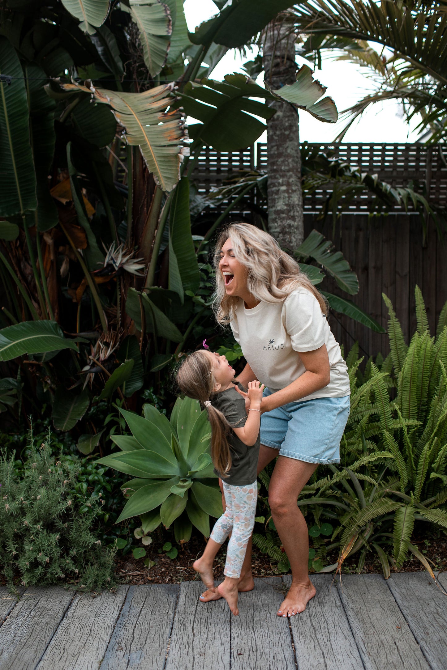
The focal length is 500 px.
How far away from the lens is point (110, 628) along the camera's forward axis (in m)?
2.33

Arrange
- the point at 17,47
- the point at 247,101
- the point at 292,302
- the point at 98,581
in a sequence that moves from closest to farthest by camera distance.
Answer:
the point at 292,302, the point at 98,581, the point at 247,101, the point at 17,47

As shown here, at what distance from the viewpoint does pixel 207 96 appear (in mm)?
3199

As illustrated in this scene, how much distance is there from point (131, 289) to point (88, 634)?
6.43 ft

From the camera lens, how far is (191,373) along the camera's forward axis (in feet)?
7.04

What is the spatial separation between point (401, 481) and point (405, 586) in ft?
1.86

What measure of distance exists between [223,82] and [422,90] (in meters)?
2.59

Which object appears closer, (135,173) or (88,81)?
(88,81)

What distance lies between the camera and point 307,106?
308cm

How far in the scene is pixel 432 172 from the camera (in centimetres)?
553

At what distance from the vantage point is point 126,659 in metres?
2.14

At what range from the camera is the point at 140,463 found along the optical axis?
2.88 meters

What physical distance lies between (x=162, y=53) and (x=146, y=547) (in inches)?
122

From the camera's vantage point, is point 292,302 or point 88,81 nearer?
point 292,302

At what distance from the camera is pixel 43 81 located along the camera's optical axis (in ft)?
11.8

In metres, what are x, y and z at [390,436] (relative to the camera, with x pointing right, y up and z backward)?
(0.96, -0.59, -2.87)

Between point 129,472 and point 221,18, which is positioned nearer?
point 129,472

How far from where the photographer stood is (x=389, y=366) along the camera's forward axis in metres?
4.01

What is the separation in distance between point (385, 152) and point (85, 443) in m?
4.38

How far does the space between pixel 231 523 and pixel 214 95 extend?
2.56 m

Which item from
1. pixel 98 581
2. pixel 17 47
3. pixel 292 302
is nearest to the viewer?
pixel 292 302

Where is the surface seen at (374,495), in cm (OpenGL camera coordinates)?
(87, -93, -288)

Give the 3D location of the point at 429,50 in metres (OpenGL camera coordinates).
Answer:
(1.70, 2.35, -4.11)
